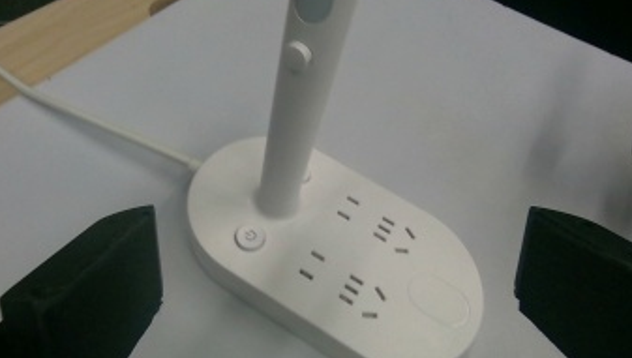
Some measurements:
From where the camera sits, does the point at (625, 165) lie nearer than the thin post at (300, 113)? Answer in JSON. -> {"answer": false}
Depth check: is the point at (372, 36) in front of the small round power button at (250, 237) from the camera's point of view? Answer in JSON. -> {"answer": false}
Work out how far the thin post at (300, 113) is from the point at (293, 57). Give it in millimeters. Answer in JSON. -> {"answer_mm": 28}
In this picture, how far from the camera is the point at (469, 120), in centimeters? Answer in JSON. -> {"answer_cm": 35.2}
